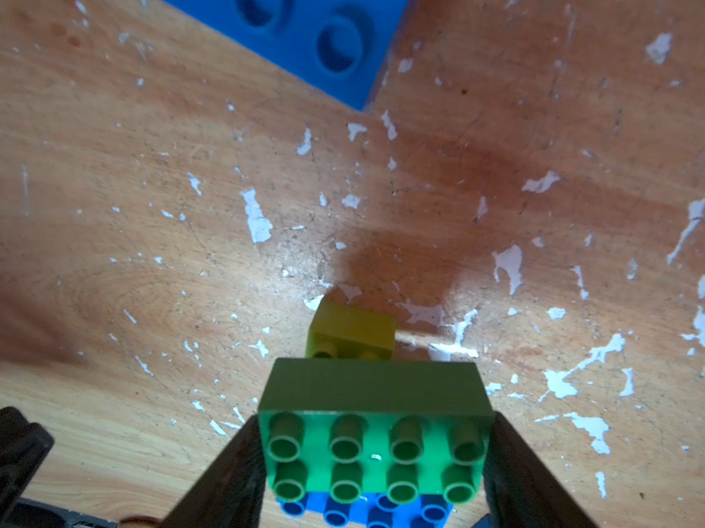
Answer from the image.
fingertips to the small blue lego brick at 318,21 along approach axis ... 0.01m.
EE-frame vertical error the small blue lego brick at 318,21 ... Up by 0.10m.
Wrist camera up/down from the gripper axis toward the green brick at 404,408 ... Up.
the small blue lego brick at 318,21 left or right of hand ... Left.
